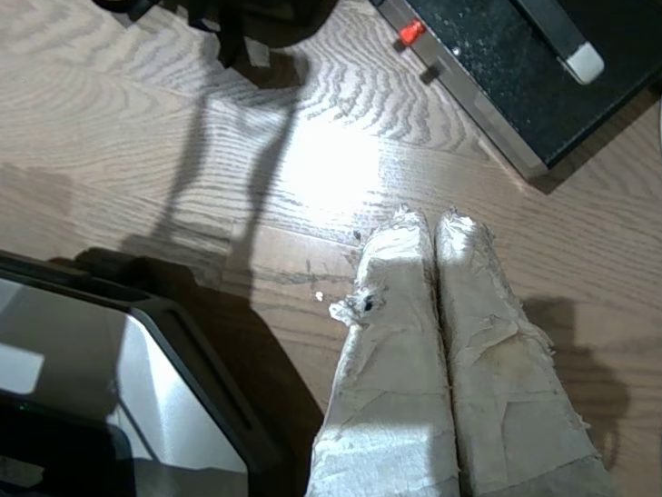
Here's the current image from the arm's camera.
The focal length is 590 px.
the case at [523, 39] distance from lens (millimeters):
514
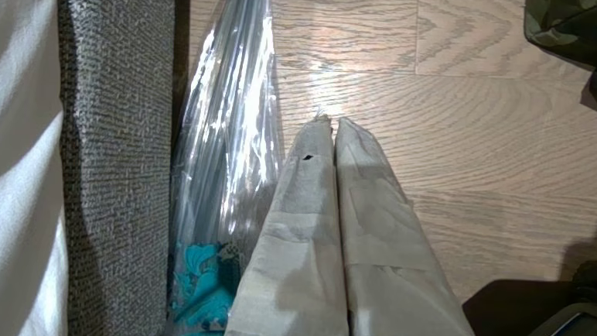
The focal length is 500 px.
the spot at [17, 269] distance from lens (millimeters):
213
